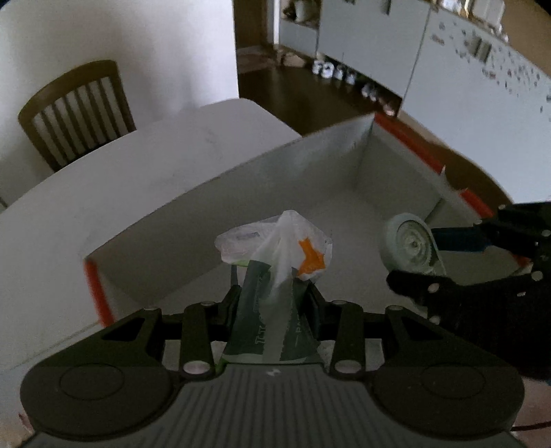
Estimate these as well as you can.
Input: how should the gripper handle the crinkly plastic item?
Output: Close the jaws gently and lift slowly so the thin plastic doesn't tear or slip.
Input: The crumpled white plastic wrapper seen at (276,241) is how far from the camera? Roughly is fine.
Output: 122 mm
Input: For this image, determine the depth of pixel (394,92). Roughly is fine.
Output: 1580 mm
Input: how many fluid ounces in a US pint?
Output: There are 16 US fluid ounces in a US pint.
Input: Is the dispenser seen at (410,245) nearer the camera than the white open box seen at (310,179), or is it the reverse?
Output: the dispenser
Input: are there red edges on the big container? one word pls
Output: Yes
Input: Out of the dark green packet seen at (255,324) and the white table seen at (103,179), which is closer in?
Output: the dark green packet
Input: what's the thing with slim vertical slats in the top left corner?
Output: It's the back of a chair.
